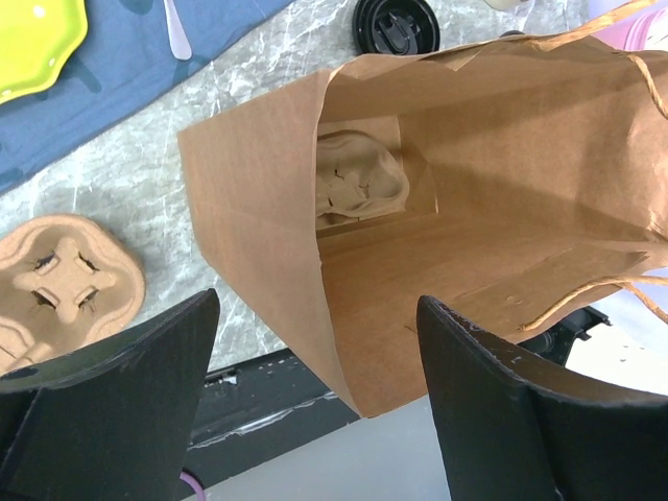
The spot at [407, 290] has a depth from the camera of 26 centimetres.
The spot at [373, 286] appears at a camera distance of 28 centimetres.
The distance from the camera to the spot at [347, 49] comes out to 45 centimetres.
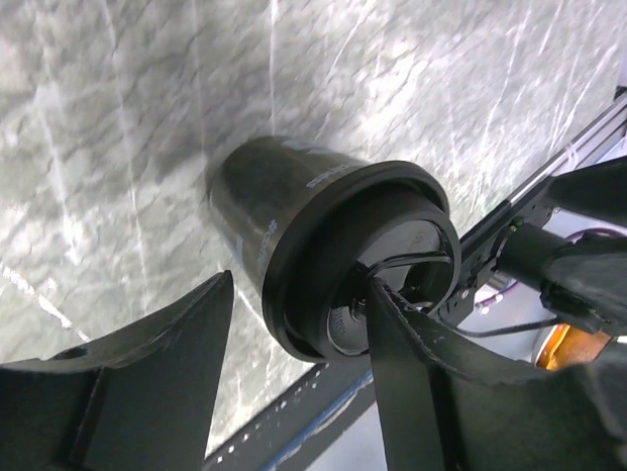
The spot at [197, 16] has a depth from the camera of 17 centimetres.
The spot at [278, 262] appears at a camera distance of 14 centimetres.
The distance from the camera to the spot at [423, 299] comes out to 17 centimetres.
